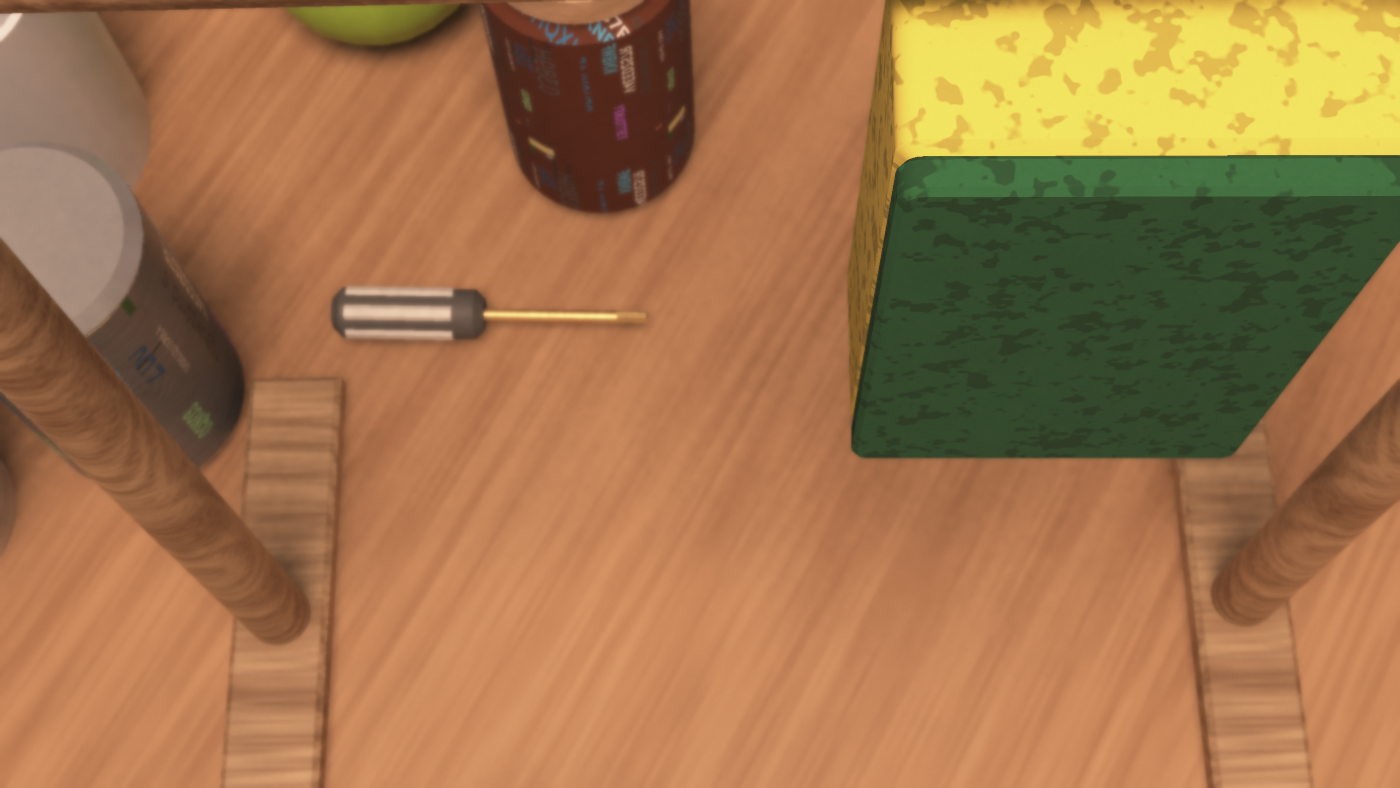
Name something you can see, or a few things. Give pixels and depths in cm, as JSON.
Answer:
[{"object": "screwdriver", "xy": [440, 313], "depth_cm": 61.1}]

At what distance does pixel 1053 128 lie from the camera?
0.24 m

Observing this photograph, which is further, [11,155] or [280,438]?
[280,438]

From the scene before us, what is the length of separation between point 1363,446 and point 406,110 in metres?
0.36

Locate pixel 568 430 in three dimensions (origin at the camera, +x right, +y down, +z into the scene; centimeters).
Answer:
(-4.3, 1.2, 61.4)

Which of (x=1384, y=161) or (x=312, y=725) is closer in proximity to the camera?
(x=1384, y=161)

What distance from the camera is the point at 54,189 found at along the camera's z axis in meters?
0.51

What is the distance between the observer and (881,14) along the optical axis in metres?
0.67

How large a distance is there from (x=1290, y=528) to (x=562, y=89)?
24.4cm

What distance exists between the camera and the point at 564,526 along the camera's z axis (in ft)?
1.98

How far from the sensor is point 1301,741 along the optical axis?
1.845 ft

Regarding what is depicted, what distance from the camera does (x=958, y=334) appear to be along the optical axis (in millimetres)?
286

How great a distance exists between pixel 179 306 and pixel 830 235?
0.721 feet

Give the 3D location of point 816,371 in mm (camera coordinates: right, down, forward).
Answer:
(39, -7, 620)

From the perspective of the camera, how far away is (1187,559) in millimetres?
586

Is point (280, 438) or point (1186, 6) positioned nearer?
point (1186, 6)

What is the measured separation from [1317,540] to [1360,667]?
11.2cm

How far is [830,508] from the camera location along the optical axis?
603 millimetres
